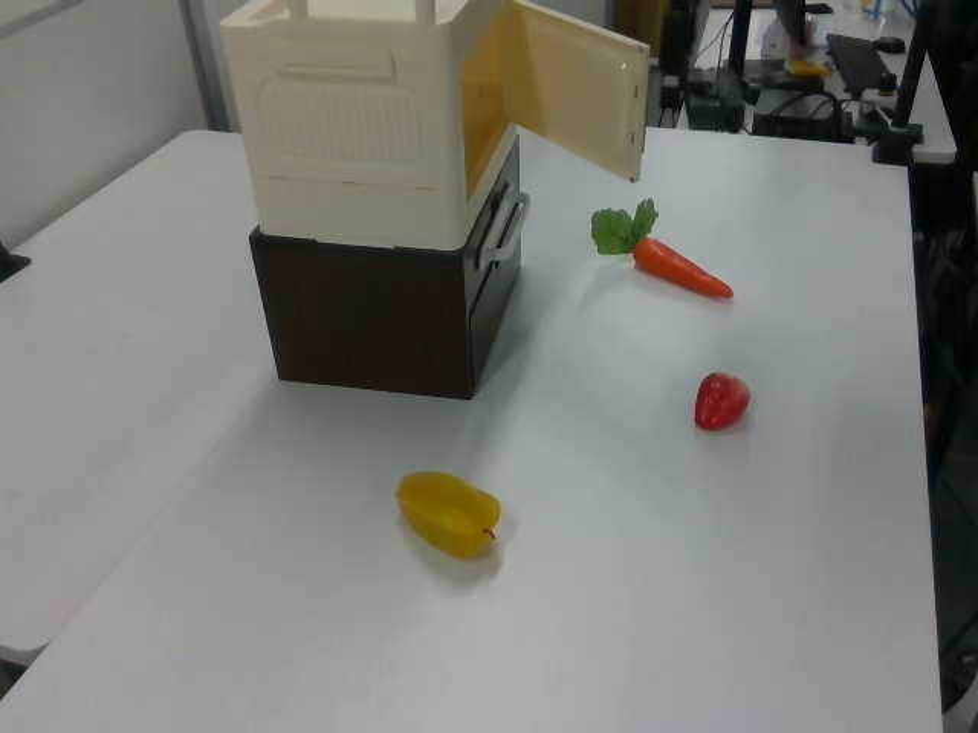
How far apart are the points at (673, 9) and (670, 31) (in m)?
0.04
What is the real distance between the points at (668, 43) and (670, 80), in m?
0.04
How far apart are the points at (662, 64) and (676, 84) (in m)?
0.03
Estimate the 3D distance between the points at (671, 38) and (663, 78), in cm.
5.2
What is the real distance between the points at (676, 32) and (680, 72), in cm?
4.1
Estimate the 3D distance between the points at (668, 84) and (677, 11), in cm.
7.6
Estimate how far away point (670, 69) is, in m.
1.01
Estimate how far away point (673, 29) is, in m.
0.99
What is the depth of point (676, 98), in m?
1.04
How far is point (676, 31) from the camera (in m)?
0.99
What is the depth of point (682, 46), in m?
0.99
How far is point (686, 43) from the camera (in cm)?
102.6
